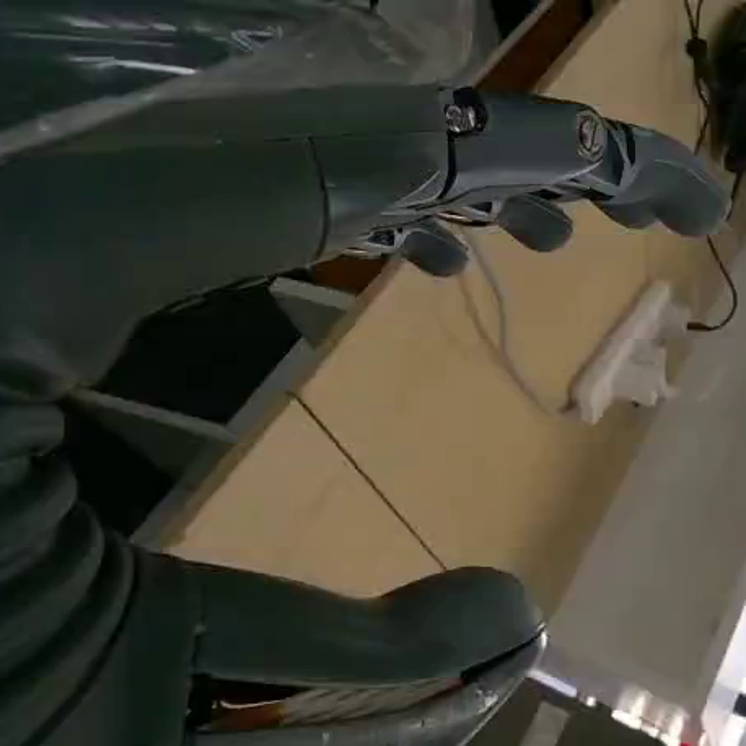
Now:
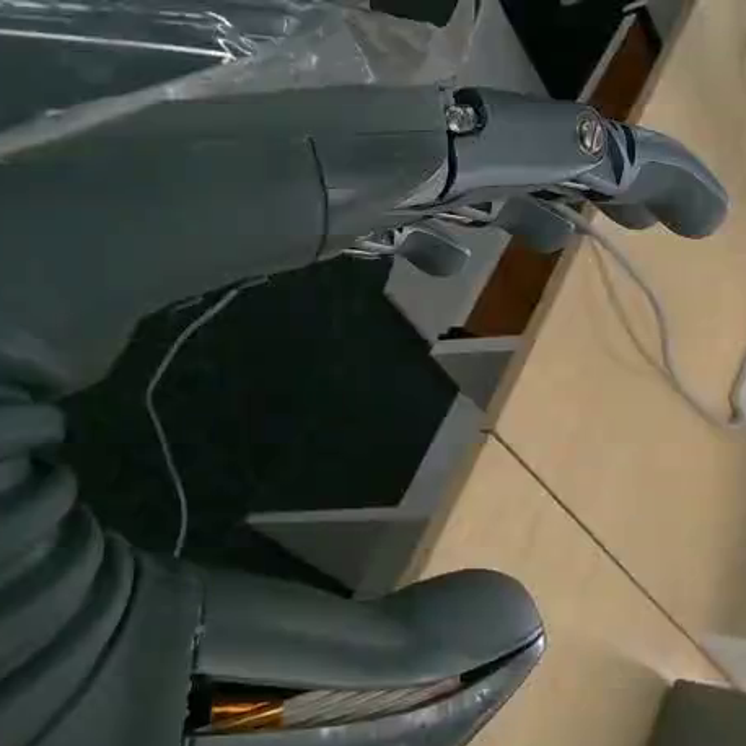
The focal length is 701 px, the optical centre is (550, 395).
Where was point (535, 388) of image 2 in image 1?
[355, 359]
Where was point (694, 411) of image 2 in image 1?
[527, 397]
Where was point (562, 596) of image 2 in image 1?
[346, 556]
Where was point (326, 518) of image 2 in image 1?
[152, 413]
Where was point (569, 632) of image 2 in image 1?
[347, 589]
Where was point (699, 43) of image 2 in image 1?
[619, 34]
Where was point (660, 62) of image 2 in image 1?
[572, 46]
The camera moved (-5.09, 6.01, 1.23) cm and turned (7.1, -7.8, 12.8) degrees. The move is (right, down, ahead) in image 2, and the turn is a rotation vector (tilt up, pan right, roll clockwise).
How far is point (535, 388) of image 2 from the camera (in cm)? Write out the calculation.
Same point in image 1: (355, 359)
Lens distortion: small
With the camera's turn undone = (355, 359) rotated by (-7.1, 7.8, -12.8) degrees = (460, 478)
Shift in y = 478 - 388 = 90 px
Pixels from centre = 478 - 395 = 83 px
Depth = (focal length * move down - pixels from centre * move ahead) / shift = (701 * 6.01 - 83 * 1.23) / 90 = (4213.01 - 102.09) / 90 = 4110.92 / 90 = 45.7 cm
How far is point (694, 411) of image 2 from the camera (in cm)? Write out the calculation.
Same point in image 1: (527, 397)
Lens distortion: small
With the camera's turn undone = (527, 397) rotated by (-7.1, 7.8, -12.8) degrees = (633, 478)
Shift in y = 478 - 411 = 67 px
Pixels from centre = 478 - 395 = 83 px
Depth = (focal length * move down - pixels from centre * move ahead) / shift = (701 * 6.01 - 83 * 1.23) / 67 = (4213.01 - 102.09) / 67 = 4110.92 / 67 = 61.4 cm
